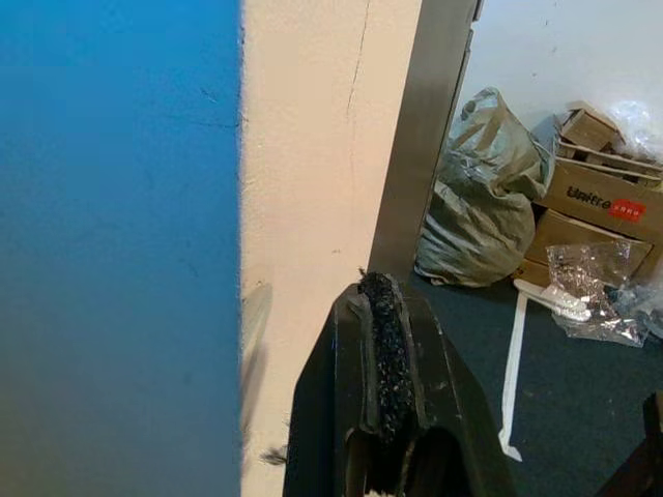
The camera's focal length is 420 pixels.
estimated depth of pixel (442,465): 6 cm
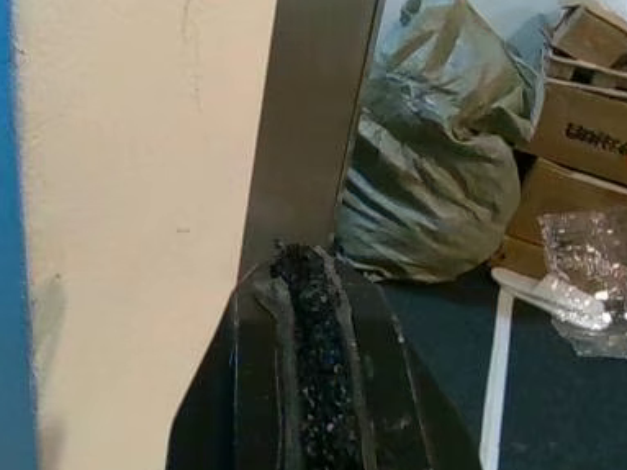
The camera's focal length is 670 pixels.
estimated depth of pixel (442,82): 137 cm
